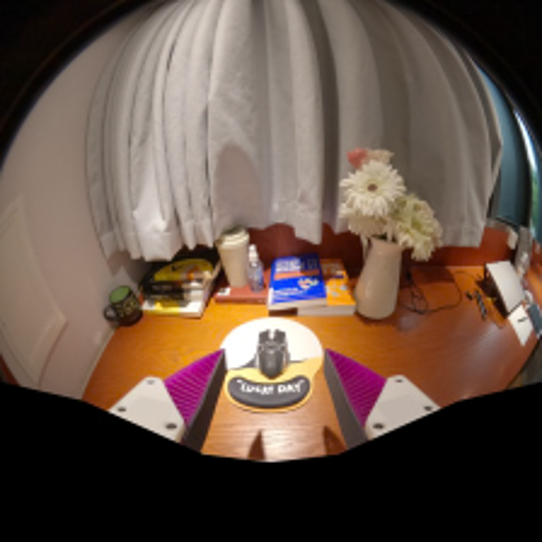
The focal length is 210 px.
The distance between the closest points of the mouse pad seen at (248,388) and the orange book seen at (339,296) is 127 millimetres.
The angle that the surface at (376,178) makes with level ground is 57 deg.
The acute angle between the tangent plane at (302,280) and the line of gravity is 84 deg.
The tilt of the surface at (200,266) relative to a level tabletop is 2 deg.
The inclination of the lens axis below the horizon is 35 deg.
